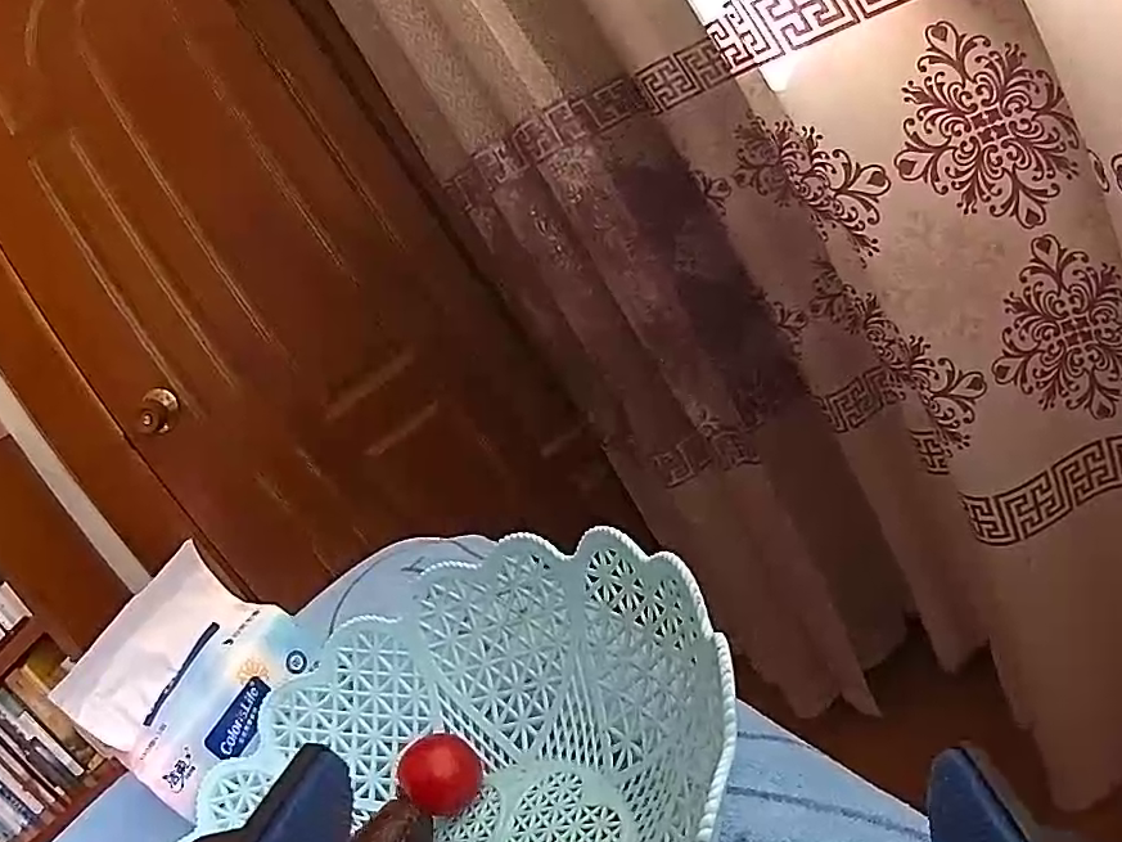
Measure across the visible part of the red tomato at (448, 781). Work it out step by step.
Physical size ~ 2.8 cm
Edges: (411, 745), (469, 802)
Size in the image = sqrt((469 - 411)**2 + (802 - 745)**2) = 81 px
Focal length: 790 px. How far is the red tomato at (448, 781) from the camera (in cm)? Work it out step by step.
Depth = focal length * physical size / size in the image = 790 * 2.8 / 81 = 27.3 cm
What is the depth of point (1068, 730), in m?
0.679
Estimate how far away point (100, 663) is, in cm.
35.1
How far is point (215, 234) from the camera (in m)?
1.027
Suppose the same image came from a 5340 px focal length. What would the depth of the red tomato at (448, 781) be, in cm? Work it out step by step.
Depth = focal length * physical size / size in the image = 5340 * 2.8 / 81 = 184.6 cm
